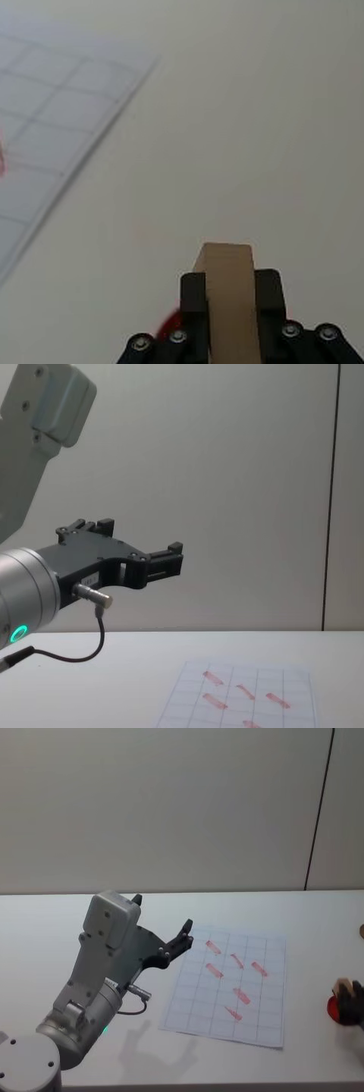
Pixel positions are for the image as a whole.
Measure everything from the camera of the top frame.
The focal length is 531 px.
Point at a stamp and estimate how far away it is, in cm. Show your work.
Pixel: (226, 292)
Endpoints: (210, 319), (257, 315)
Size in pixels = sqrt((257 - 210)^2 + (319 - 315)^2) = 47 px
True size ≈ 1.4 cm
Depth = focal length * true size / size in pixels = 531 * 1.4 / 47 = 15.8 cm
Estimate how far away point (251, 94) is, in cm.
33.8
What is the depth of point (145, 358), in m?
0.14
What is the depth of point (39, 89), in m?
0.32
